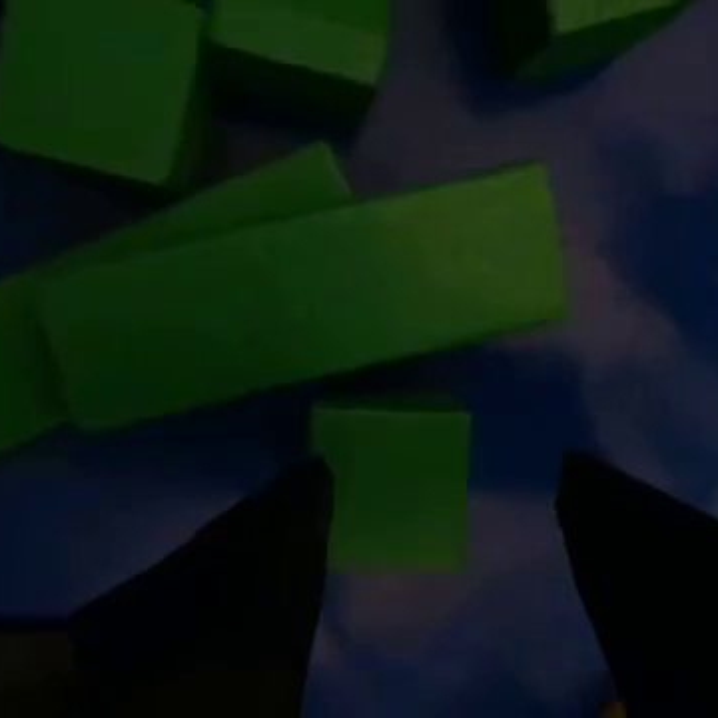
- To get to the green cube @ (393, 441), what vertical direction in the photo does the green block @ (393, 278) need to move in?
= down
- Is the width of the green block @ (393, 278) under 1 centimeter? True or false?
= False
